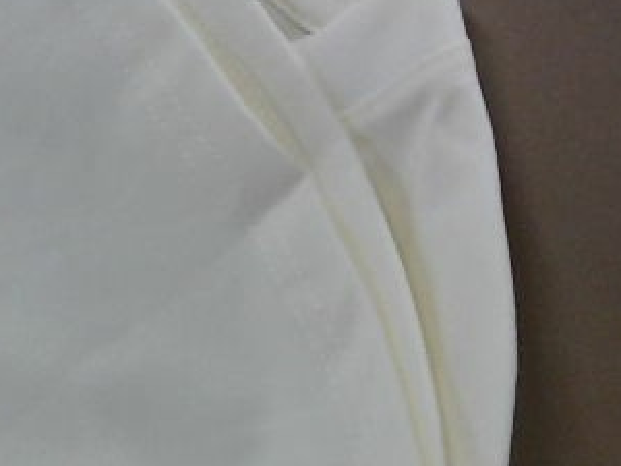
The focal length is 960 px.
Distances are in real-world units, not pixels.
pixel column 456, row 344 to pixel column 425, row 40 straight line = 6.7 cm
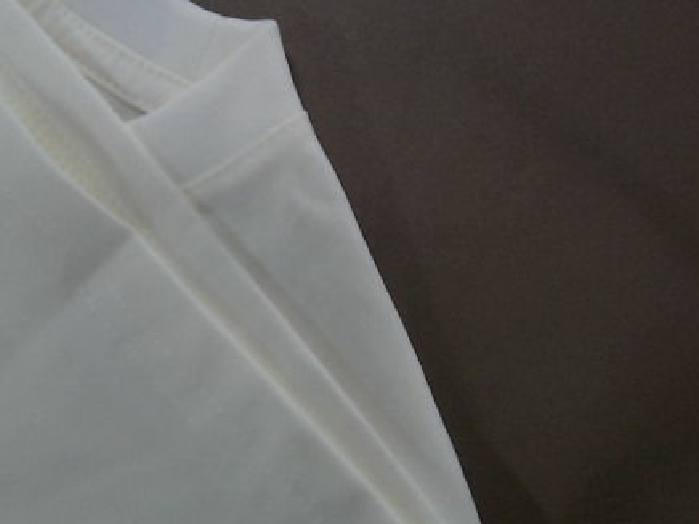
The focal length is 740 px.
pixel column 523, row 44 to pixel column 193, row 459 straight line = 11.8 cm
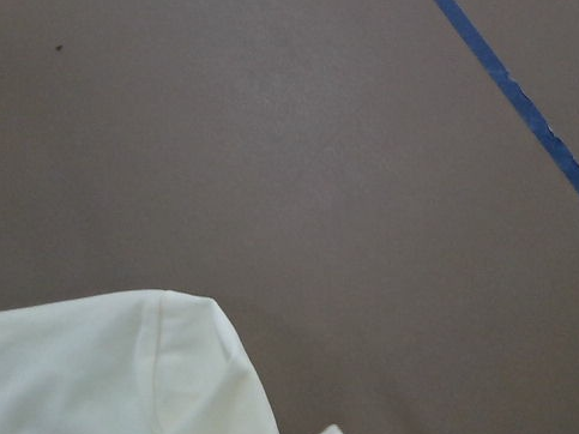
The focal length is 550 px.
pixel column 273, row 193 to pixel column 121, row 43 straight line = 13.5 cm
